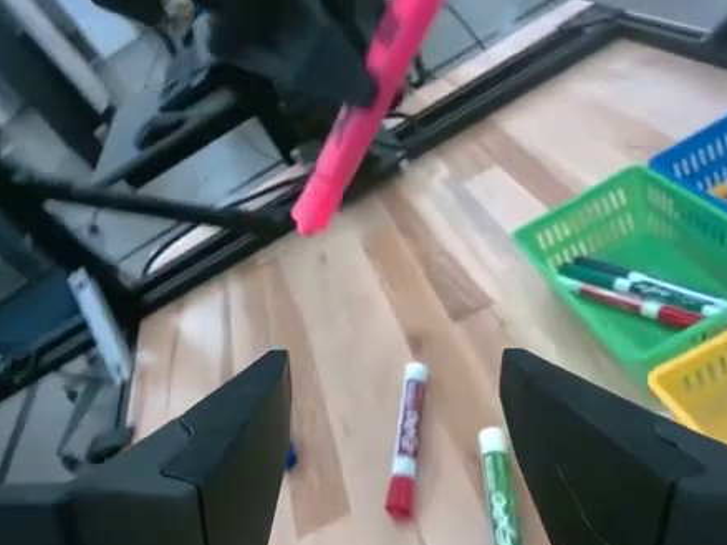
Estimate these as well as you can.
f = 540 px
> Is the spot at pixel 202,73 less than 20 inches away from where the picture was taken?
no
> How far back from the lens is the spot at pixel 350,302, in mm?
It's 545 millimeters away.
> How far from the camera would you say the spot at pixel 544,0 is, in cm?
It's 296.3 centimeters away.
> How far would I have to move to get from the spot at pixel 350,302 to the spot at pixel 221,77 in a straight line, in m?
0.756 meters
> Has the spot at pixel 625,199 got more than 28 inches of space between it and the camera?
no
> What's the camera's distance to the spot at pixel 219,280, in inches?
I'd say 27.4 inches.
